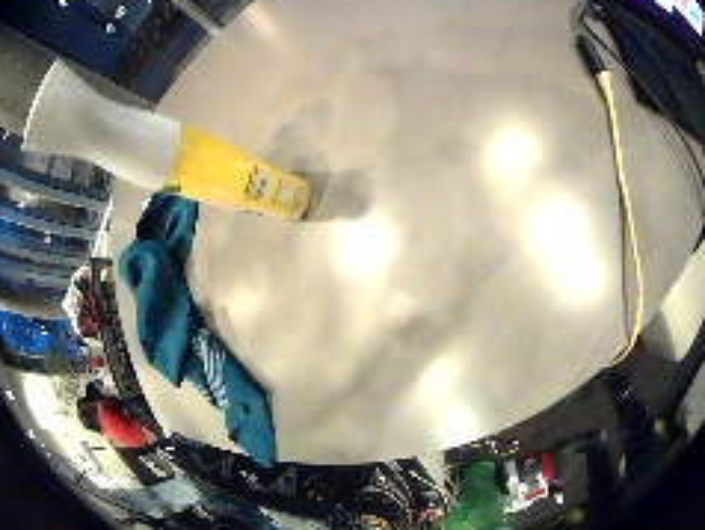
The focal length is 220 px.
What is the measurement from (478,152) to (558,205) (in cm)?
9.1

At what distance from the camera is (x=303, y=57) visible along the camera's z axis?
23.8cm

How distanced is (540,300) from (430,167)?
160 millimetres

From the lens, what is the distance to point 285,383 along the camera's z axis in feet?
0.866

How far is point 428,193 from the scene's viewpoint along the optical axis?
19.2cm

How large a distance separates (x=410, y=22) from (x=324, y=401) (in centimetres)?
49.3

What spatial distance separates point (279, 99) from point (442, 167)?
0.252 m

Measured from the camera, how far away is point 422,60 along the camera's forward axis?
0.588ft

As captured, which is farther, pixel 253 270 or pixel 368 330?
pixel 253 270

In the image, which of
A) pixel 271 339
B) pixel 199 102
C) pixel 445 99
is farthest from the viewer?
pixel 199 102

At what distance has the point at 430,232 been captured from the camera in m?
0.194

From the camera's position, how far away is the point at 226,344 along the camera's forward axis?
0.303 m

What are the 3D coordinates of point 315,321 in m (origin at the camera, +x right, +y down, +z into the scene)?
(-0.039, 0.061, 0.243)

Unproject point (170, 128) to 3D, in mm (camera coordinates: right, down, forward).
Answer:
(-117, -76, 97)

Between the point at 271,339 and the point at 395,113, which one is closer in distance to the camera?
the point at 395,113

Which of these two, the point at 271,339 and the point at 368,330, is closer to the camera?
the point at 368,330

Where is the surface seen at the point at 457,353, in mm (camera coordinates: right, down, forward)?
(93, 85, 191)

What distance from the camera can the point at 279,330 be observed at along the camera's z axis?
0.262 meters

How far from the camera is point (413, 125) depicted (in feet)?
0.628

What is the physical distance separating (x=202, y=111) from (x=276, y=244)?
361 mm

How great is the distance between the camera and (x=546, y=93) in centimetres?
13.3

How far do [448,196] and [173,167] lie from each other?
0.217 metres

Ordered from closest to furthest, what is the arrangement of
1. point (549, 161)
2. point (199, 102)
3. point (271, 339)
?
1. point (549, 161)
2. point (271, 339)
3. point (199, 102)
